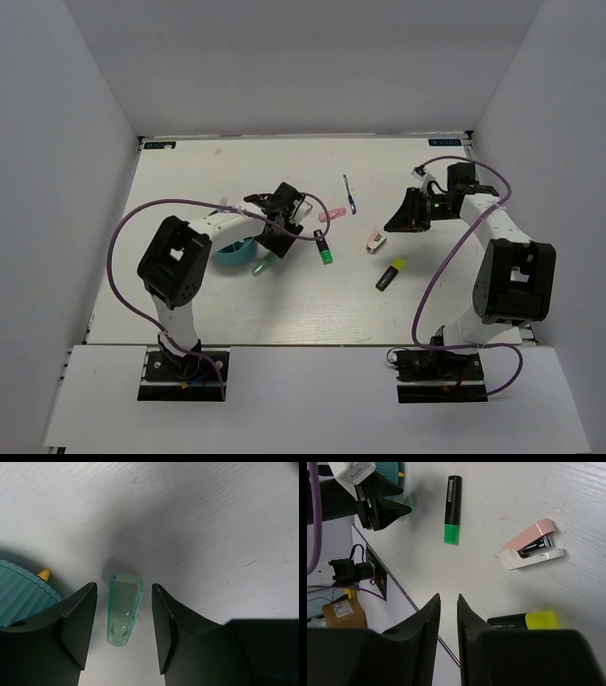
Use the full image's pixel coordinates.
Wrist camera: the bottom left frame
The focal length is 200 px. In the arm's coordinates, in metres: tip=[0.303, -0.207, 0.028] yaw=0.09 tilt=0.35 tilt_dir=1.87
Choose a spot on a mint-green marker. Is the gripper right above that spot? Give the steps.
Mint-green marker: at (123, 609)
Spot straight below the gripper: (125, 578)
Offset right in the image ≈ -0.002 m
Offset up in the image ≈ -0.030 m
Image right, in the arm's axes = (cos(yaw), sin(yaw)) = (cos(0.09), sin(0.09)) = (0.996, 0.090)
Image up, in the arm's axes = (-sin(yaw), cos(yaw)) = (-0.090, 0.996)
Move = offset right · image right + offset up · image up = -0.002 · (0.996, 0.090) + (-0.030) · (-0.090, 0.996) = (0.001, -0.030) m
Goal = tip + move = (0.303, -0.207) + (0.001, -0.030) = (0.304, -0.237) m
Distance to move = √(0.001² + (-0.030)²) = 0.030 m
Lined up (within 0.02 m)? 0.030 ≥ 0.02, so no
